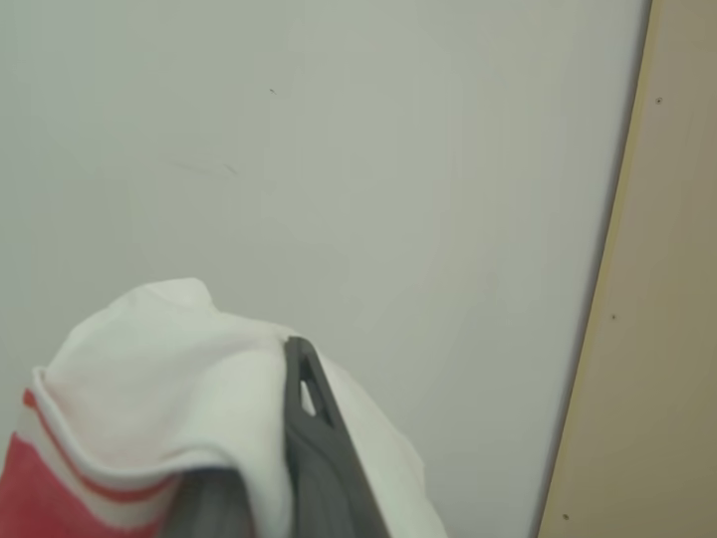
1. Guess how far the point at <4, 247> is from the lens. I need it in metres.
0.319 metres
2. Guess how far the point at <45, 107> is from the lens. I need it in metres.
0.328 metres
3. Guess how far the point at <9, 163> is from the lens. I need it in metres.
0.317 metres
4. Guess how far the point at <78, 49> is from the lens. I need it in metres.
0.338 metres
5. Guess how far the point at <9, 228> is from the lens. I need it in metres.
0.321 metres
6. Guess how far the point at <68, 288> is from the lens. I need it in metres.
0.349 metres
